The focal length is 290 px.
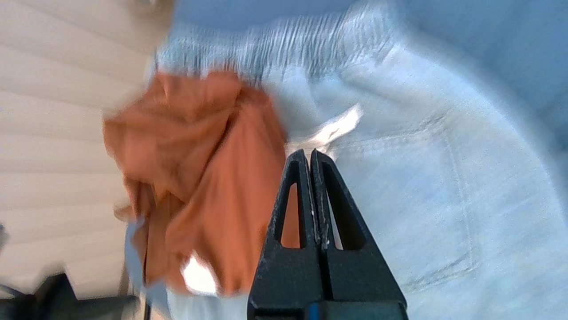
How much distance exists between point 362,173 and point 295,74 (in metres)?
0.112

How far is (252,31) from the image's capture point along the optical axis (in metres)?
0.354

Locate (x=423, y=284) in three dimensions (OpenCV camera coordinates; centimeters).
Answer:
(11.7, 10.5, 24.3)

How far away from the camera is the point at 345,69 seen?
0.849ft

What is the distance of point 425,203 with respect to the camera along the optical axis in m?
0.243

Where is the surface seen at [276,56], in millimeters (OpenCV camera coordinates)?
(-9, -105, 284)

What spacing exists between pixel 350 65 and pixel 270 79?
0.254ft

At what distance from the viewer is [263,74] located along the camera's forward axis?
28.4 cm

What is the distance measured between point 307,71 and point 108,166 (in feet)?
3.332

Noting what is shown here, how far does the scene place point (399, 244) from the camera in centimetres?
25.2

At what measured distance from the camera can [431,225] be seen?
0.241 metres

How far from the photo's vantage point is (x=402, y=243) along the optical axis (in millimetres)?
251

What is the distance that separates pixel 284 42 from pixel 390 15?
9.8cm

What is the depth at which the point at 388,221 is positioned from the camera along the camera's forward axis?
10.09 inches

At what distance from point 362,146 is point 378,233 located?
0.081 m

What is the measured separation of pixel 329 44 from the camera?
0.263 m

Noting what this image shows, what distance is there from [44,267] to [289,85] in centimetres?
118.1

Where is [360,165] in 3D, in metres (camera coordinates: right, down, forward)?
(0.070, 0.003, 0.267)
